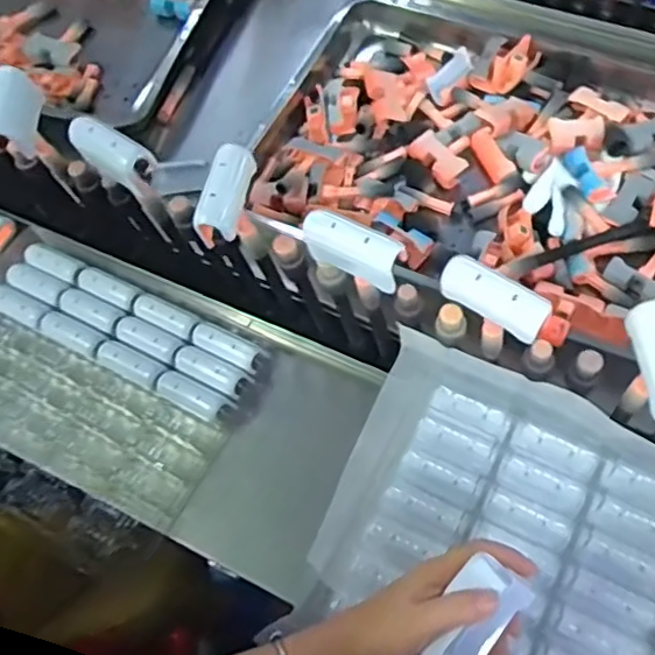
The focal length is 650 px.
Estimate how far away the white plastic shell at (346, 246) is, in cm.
48.7
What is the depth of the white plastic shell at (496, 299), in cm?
44.7
